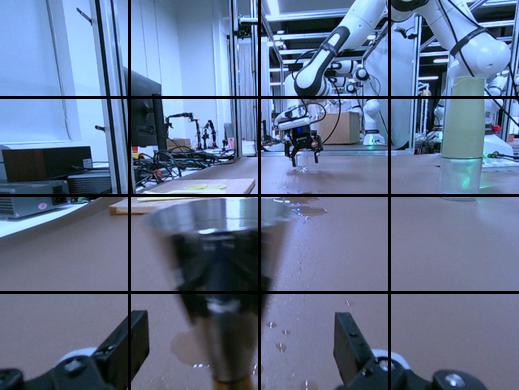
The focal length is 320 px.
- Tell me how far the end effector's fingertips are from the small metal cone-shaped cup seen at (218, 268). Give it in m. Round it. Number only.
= 0.05
